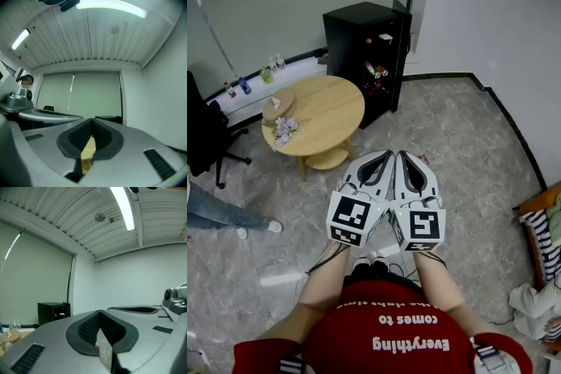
Query: Depth reading at point (50, 272)?
Result: 141 cm
Query: How do point (100, 278) and point (109, 242) compare, which is closer to the camera?
Result: point (109, 242)
Query: Can you measure point (100, 278) to point (49, 244)?
Result: 214 cm
Query: For this image, determine the depth of point (49, 244).
Result: 141 cm
Query: Point (69, 230) is how far from the camera?
Result: 142 cm
Query: What's the depth of point (110, 254) in this frame?
Result: 220 cm
Query: Please report the distance between the lens and point (94, 233).
Result: 154 cm
